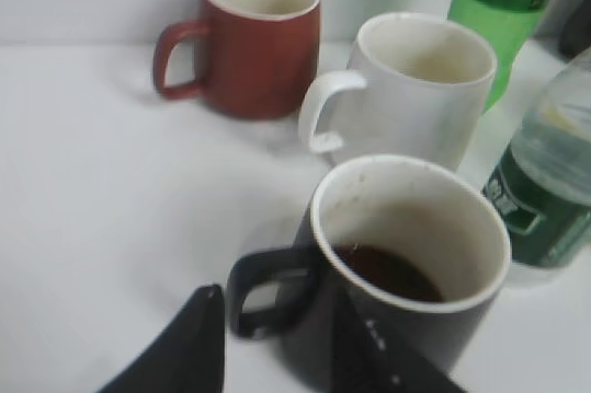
Which way is the black cup located at (401,205) from the fingertips, left or right, and how far? Answer: Right: 2.4 inches
How far away along the pointing direction is the black cup located at (401,205) from the gripper fingertips? Answer: Around 5.6 inches
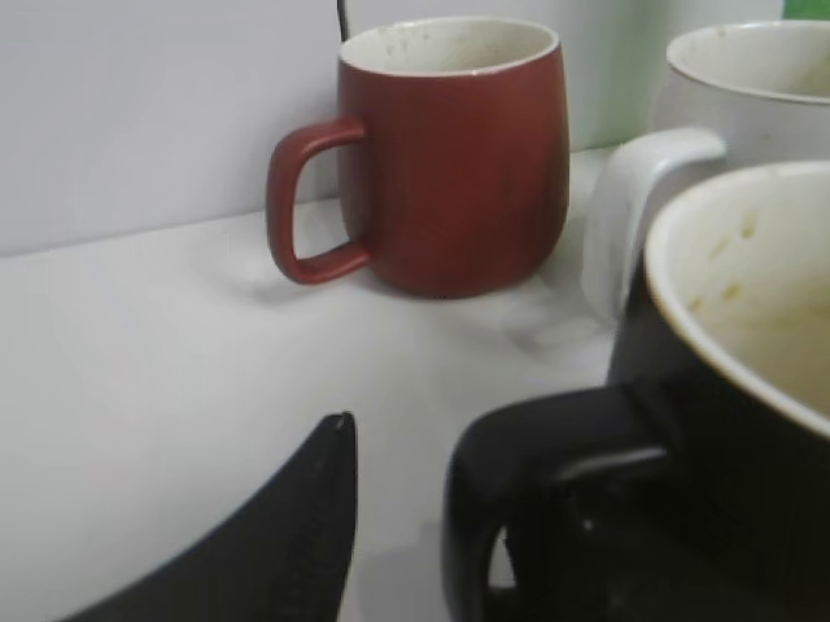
Which way is the cup located at (450,128) from the fingertips, left or right, and how far? Answer: Right: 0.3 inches
How far away along the pointing direction is the cup located at (450,128) from the gripper fingertips? Answer: Around 4.2 inches
